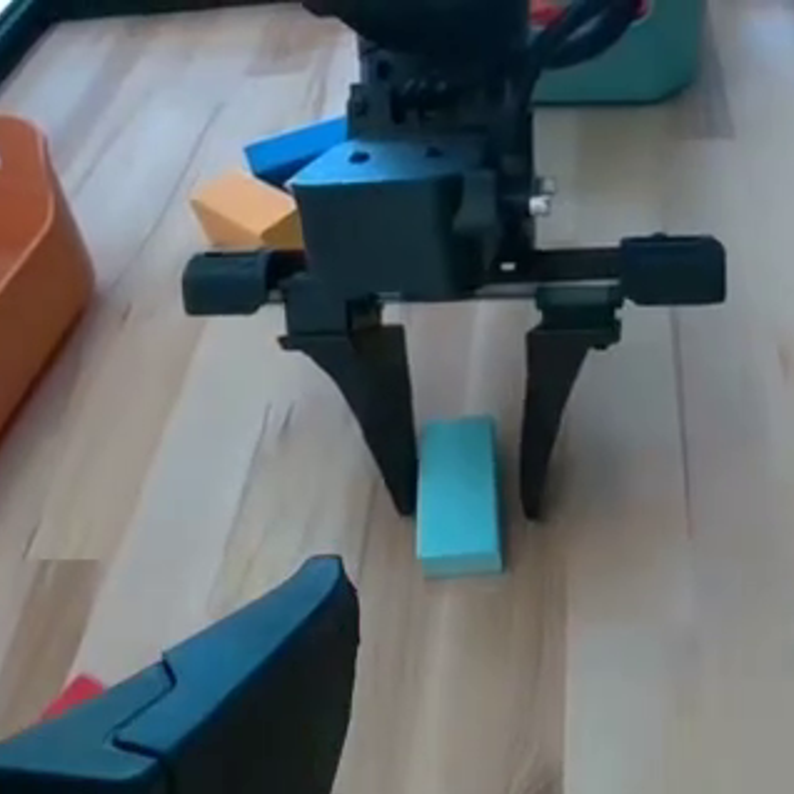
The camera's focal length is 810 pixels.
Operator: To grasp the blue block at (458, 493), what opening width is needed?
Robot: approximately 3.1 cm
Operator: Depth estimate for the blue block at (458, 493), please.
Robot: approximately 29.8 cm
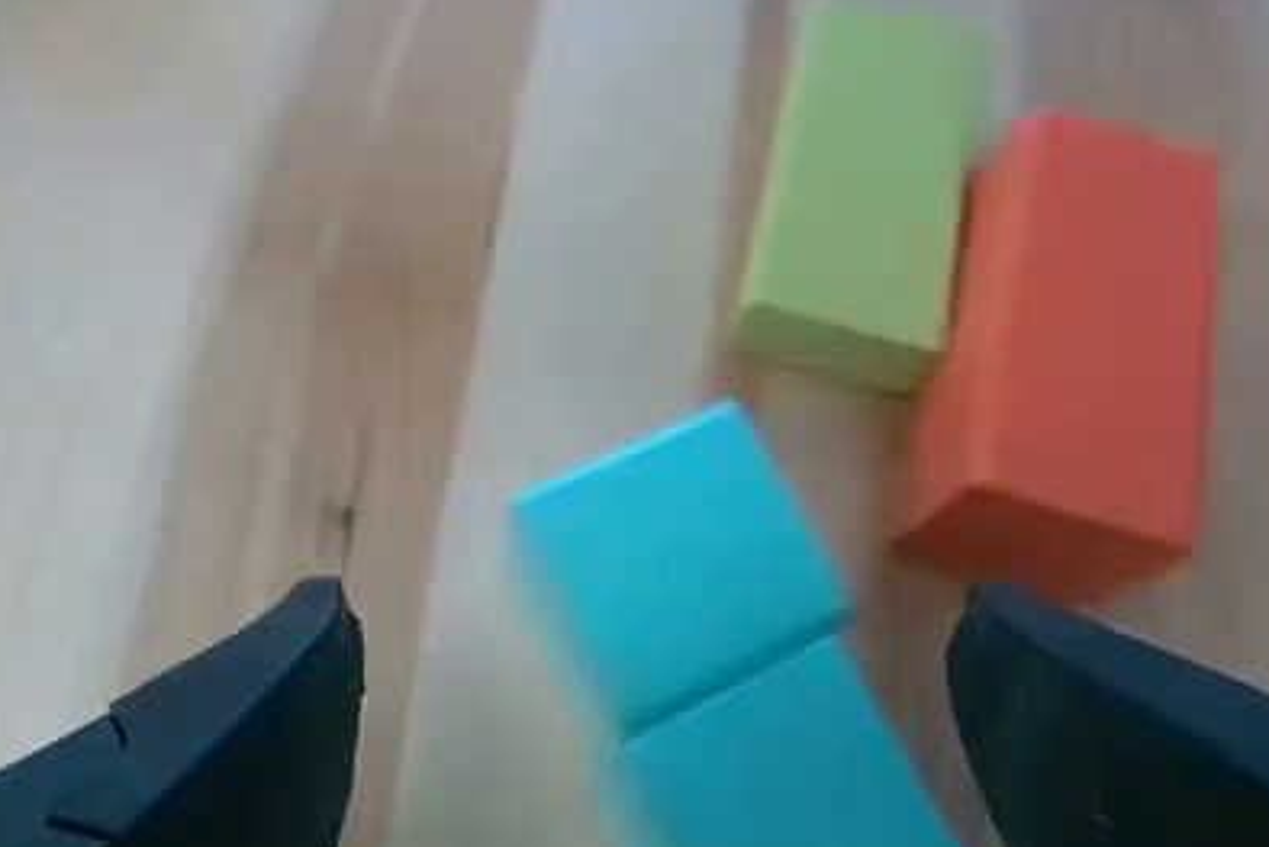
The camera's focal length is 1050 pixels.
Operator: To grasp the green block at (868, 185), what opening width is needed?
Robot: approximately 3.0 cm
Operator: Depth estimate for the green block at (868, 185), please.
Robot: approximately 16.2 cm
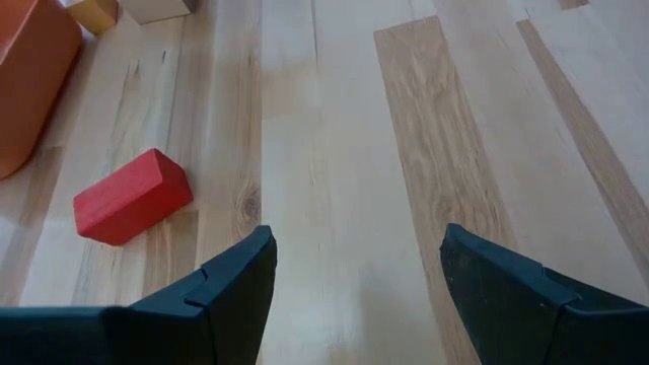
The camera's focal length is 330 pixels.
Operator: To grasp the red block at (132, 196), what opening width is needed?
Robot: approximately 4.1 cm
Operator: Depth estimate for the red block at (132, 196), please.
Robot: approximately 19.5 cm
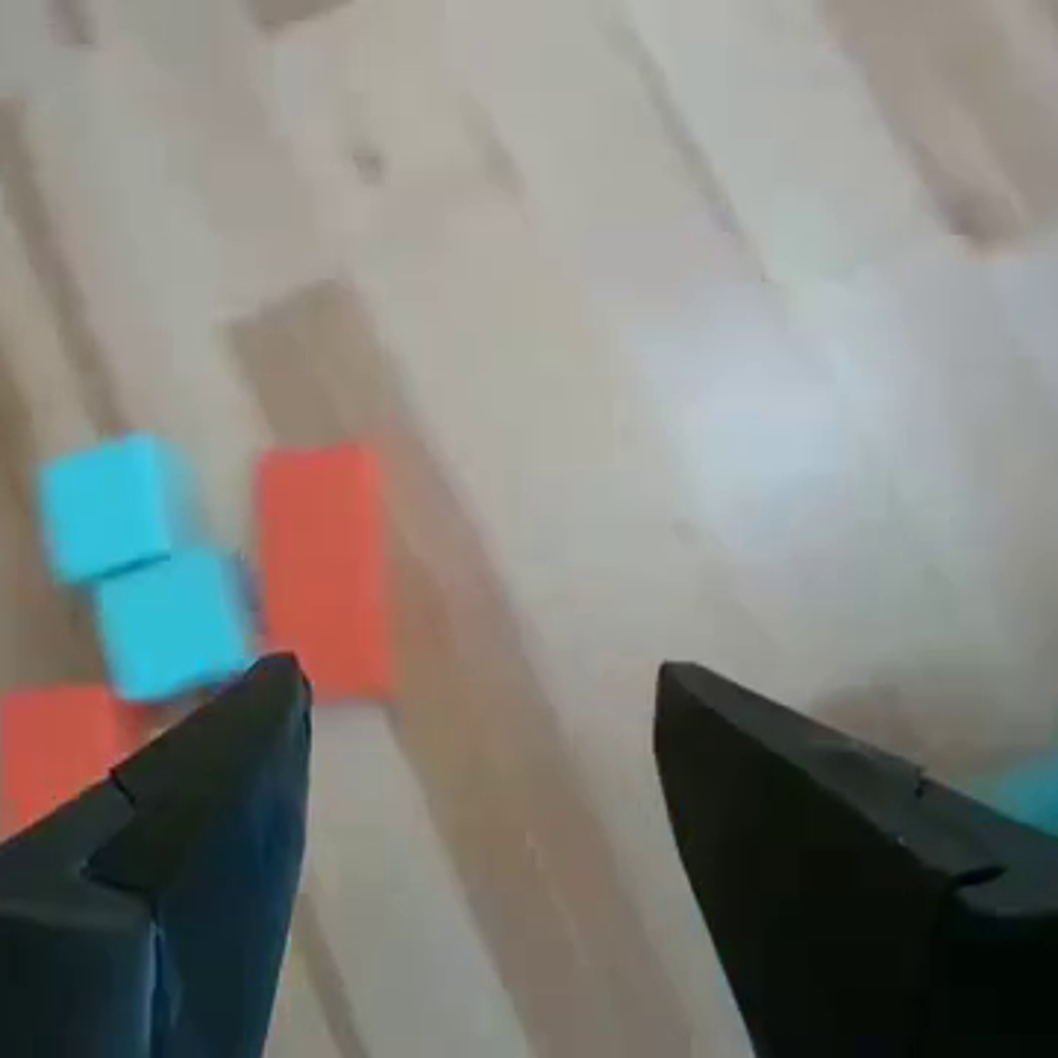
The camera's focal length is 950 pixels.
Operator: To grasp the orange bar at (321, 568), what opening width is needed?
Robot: approximately 3.3 cm
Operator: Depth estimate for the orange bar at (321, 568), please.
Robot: approximately 22.9 cm
